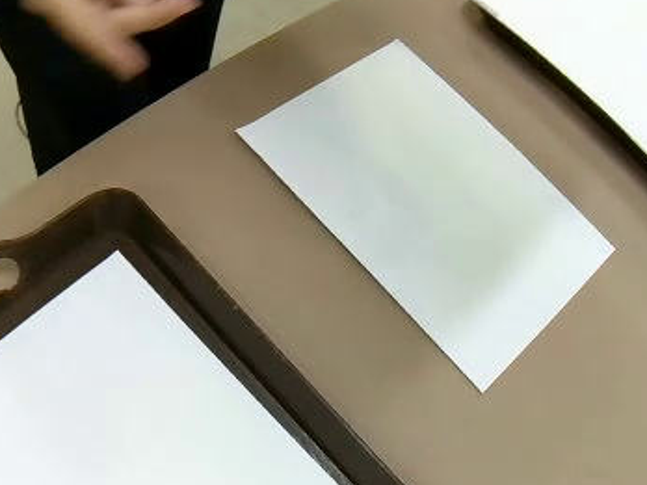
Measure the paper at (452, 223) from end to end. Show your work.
Real size ≈ 29.1 cm
Endpoints: (316, 87), (549, 320)
Size in pixels = √((549 - 316)² + (320 - 87)²) = 330 px
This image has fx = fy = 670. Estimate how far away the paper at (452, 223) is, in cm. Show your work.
Distance from the camera = focal length × real size / size in pixels = 670 × 29.1 / 330 = 59.1 cm
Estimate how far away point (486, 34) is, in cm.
65.8
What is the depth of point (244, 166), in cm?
53.9
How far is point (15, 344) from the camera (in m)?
0.447
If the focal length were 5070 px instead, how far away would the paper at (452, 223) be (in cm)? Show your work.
Distance from the camera = focal length × real size / size in pixels = 5070 × 29.1 / 330 = 447.1 cm
